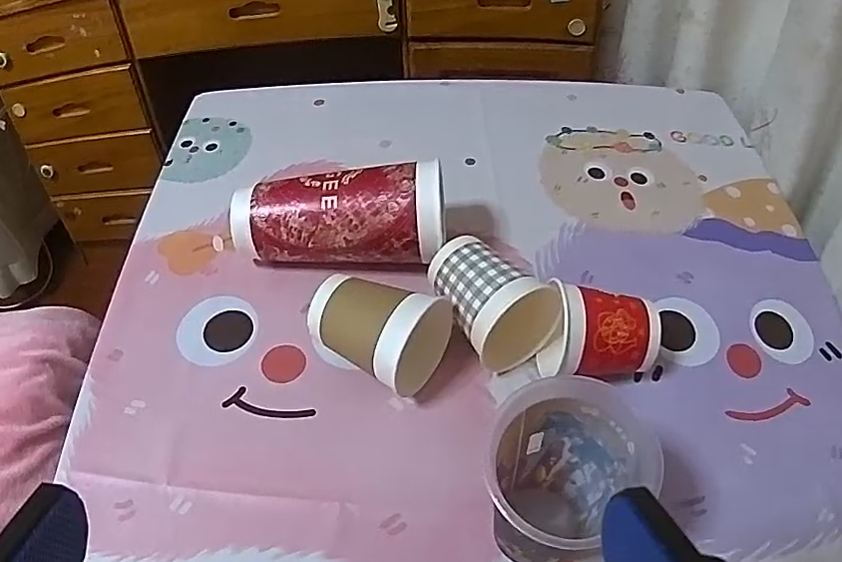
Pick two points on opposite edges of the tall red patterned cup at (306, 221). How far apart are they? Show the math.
Real span: about 17.6 cm
Opposite edges: (230, 227), (442, 211)
Span in the image = sqrt((442 - 230)^2 + (227 - 211)^2) = 213 px
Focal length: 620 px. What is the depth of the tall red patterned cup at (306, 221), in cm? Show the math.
Distance from the camera = focal length * real span / span in the image = 620 * 17.6 / 213 = 51.2 cm
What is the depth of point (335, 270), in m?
0.535
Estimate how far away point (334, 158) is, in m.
0.635
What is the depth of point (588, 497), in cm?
35.8
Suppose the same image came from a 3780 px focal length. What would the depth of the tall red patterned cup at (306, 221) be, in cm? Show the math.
Distance from the camera = focal length * real span / span in the image = 3780 * 17.6 / 213 = 312.3 cm
